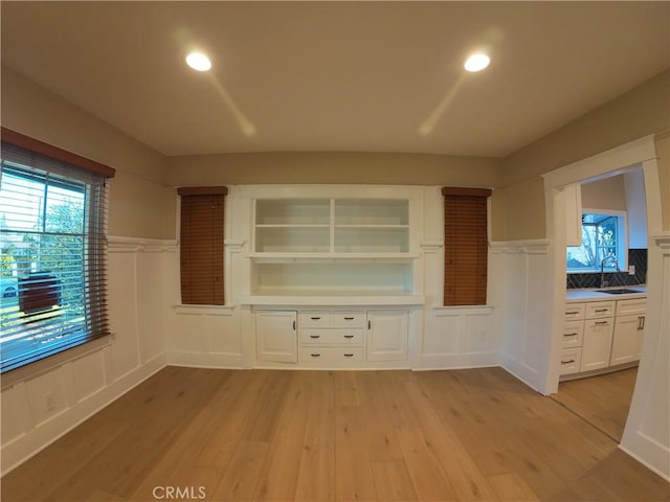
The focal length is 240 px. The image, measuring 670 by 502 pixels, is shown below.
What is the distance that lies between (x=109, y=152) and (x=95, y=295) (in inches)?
48.7

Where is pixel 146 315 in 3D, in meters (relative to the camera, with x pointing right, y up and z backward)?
(-1.96, -0.67, -2.44)

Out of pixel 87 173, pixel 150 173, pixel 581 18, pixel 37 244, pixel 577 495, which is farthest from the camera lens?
pixel 150 173

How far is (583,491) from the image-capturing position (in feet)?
4.38

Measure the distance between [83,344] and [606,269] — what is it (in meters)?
5.91

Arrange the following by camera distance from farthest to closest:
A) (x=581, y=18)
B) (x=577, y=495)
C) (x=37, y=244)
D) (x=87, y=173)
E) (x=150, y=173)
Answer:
1. (x=150, y=173)
2. (x=87, y=173)
3. (x=37, y=244)
4. (x=577, y=495)
5. (x=581, y=18)

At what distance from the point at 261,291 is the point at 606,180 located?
4860 millimetres

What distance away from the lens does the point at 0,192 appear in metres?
1.42

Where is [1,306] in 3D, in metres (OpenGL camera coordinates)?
(-2.03, -0.34, -1.43)

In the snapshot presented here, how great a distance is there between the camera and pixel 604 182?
126 inches

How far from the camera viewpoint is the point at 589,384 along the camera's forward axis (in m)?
2.36

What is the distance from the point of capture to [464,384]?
7.79 feet

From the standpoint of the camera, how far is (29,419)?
4.98 feet

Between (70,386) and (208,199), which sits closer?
(70,386)

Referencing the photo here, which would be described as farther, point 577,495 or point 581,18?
point 577,495

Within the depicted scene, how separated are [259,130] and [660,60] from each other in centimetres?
267

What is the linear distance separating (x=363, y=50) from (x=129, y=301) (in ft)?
9.26

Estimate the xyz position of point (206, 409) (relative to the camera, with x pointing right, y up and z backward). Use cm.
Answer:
(-108, -133, -198)

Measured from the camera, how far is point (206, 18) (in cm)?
111

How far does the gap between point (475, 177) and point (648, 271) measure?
1590mm

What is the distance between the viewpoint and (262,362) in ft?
8.75

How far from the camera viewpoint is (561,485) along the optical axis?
4.47 ft

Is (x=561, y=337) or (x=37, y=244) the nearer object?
(x=37, y=244)
